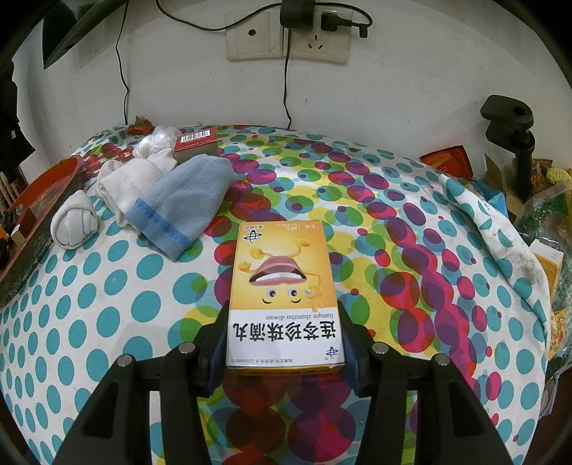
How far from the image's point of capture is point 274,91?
0.260 metres

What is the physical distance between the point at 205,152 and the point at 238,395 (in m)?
0.202

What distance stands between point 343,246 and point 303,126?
225 mm

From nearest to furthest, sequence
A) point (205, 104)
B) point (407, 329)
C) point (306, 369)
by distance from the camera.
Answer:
point (306, 369)
point (407, 329)
point (205, 104)

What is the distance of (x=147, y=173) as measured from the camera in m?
0.159

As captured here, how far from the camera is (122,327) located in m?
0.115

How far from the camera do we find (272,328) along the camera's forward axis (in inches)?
3.65

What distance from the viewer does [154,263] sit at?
0.149m

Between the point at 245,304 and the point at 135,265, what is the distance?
11.1 cm

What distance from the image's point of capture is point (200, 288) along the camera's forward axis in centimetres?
13.8

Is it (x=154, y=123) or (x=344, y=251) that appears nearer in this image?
(x=344, y=251)

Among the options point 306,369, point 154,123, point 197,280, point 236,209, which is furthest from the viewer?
point 154,123

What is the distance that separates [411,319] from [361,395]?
82mm

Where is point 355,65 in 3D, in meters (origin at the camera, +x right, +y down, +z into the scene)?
(0.095, -0.234, 0.199)

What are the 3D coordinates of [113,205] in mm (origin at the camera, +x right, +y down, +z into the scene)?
(-152, -38, 153)

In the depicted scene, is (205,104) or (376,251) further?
(205,104)

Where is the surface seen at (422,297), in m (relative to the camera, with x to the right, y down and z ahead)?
(0.100, 0.036, 0.131)

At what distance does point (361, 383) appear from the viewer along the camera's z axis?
6.2 cm

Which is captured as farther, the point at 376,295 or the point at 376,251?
the point at 376,251

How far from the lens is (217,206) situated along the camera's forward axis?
0.171 m

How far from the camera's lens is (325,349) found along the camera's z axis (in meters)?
0.086

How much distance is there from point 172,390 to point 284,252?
87 millimetres

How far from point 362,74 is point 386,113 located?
0.206ft
